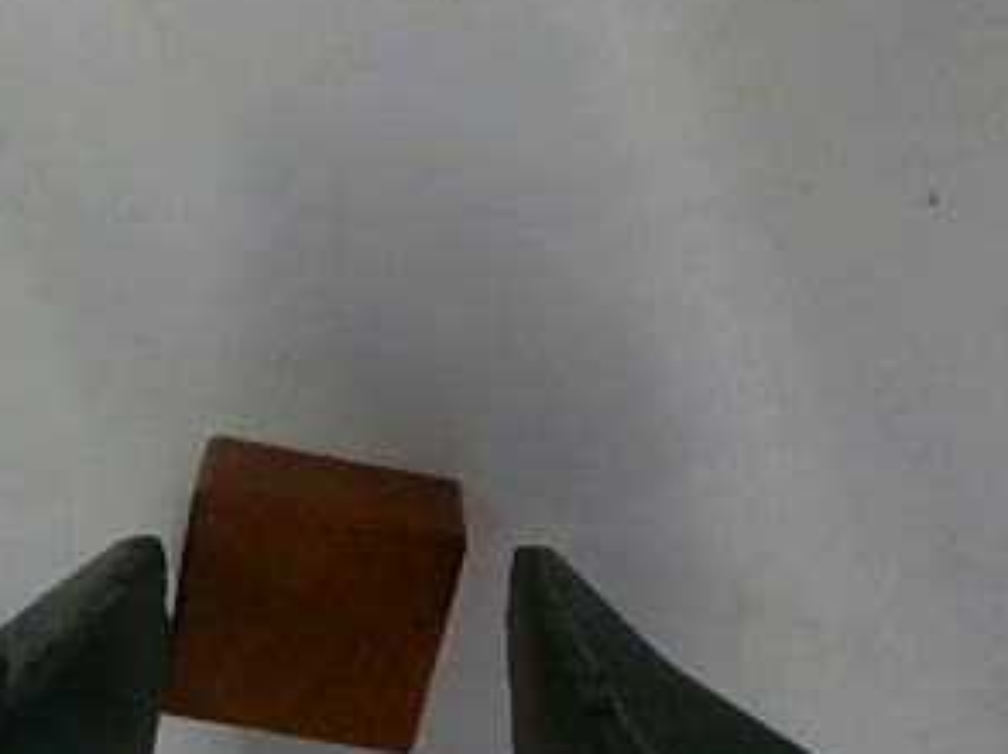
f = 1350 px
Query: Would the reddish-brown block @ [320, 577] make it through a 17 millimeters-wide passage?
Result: no
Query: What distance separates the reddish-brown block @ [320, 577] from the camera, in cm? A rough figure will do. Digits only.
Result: 14
